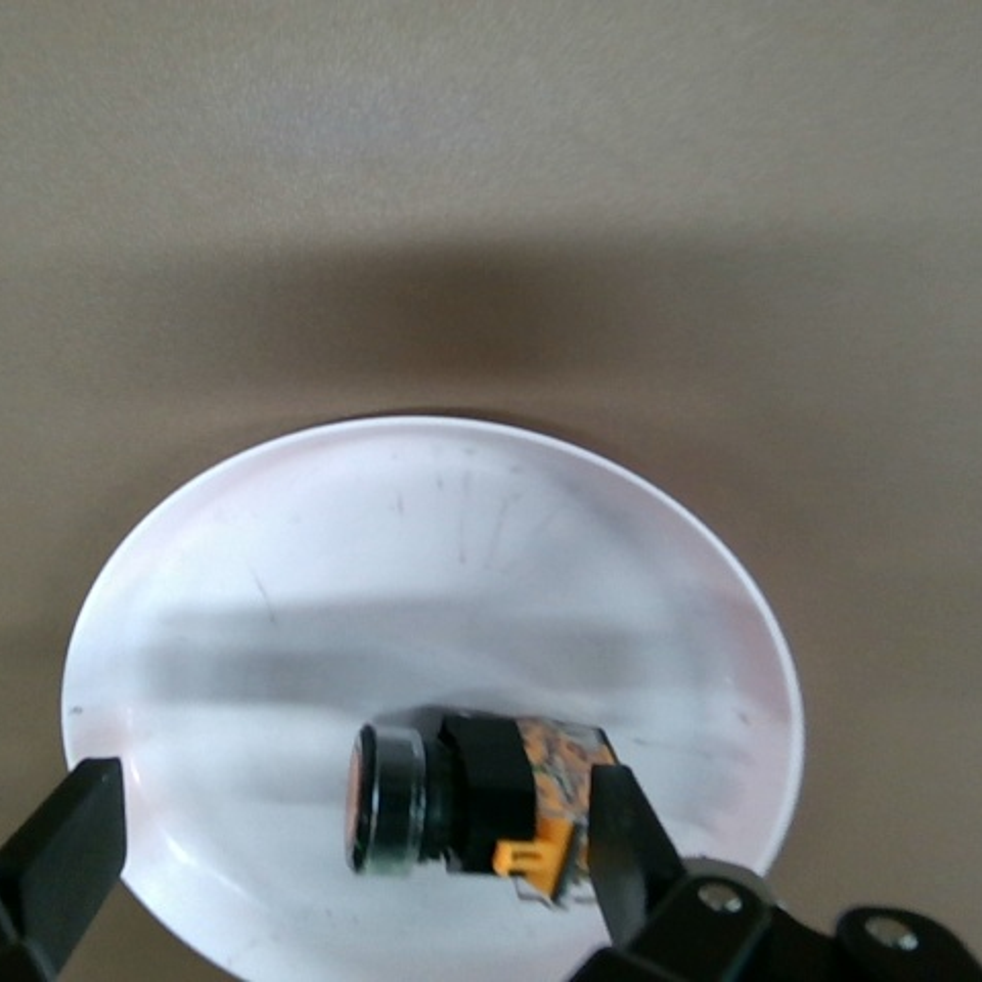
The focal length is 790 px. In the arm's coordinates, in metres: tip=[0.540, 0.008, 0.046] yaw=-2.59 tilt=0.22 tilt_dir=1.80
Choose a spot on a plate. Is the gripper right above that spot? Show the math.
Plate: at (350, 573)
Spot straight below the gripper: (385, 663)
Gap right in the picture ≈ -0.008 m
Gap up in the picture ≈ 0.027 m
Picture right, in the arm's axes = (cos(yaw), sin(yaw)) = (cos(-2.59), sin(-2.59)) = (-0.852, -0.524)
Picture up, in the arm's axes = (-sin(yaw), cos(yaw)) = (0.524, -0.852)
Move = gap right × picture right + gap up × picture up = -0.008 × (-0.852, -0.524) + 0.027 × (0.524, -0.852) = (0.021, -0.019) m
New position = tip + move = (0.540, 0.008) + (0.021, -0.019) = (0.561, -0.011) m
Length of the move = √(0.021² + (-0.019)²) = 0.028 m
Lined up (within 0.02 m)? 0.028 ≥ 0.02, so no
